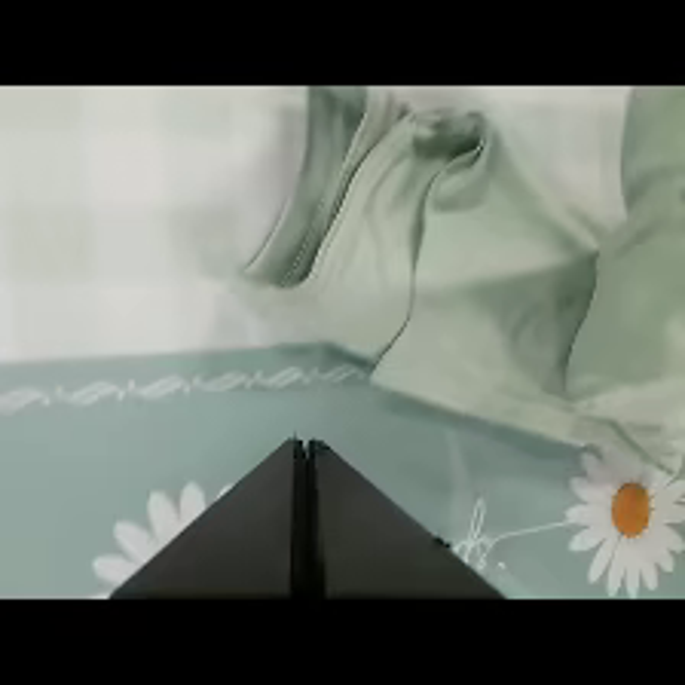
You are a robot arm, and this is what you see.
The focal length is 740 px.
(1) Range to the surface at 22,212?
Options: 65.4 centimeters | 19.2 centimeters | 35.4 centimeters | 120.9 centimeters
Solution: 35.4 centimeters
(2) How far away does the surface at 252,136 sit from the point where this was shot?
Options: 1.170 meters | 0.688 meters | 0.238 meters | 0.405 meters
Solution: 0.405 meters
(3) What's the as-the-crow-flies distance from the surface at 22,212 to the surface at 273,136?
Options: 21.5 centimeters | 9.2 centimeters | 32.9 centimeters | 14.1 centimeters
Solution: 14.1 centimeters
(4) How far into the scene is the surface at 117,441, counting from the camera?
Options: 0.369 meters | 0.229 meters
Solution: 0.369 meters
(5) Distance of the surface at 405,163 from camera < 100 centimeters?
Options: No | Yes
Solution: Yes
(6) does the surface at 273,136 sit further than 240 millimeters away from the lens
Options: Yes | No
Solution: Yes
